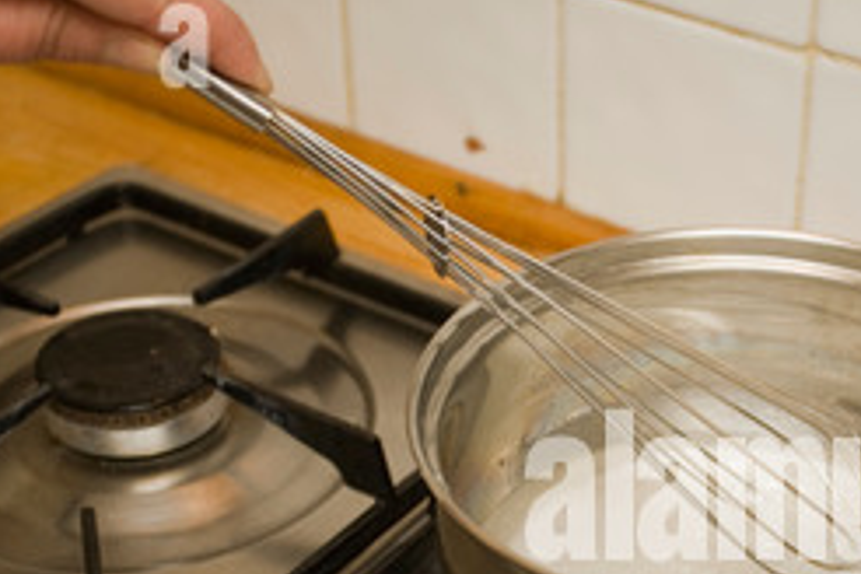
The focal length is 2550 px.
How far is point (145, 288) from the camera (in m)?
0.88
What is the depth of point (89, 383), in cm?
78.6
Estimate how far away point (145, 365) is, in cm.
79.6
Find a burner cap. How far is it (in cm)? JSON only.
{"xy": [131, 383], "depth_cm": 79.1}
